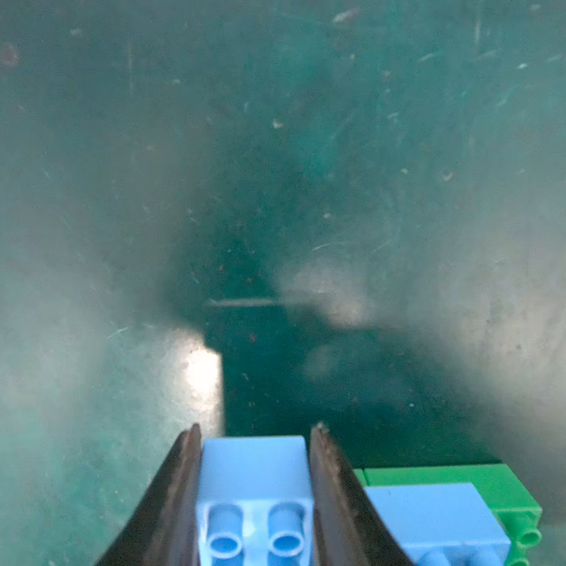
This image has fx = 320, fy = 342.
If the camera were level and pointing due south, would the green building block near (512,503) be toward the east or west?
A: east
B: west
B
Listing them right to left as the camera sees them, which should I name first, the green building block near (512,503) or the blue brick near (254,500)?
A: the green building block
B: the blue brick
A
